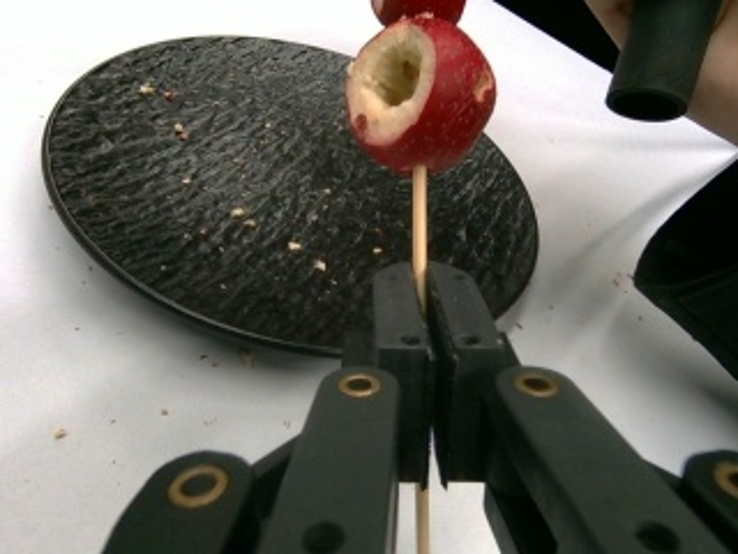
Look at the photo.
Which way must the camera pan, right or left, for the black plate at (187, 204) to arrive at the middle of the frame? Left.
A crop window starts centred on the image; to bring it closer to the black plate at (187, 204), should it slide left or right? Left.
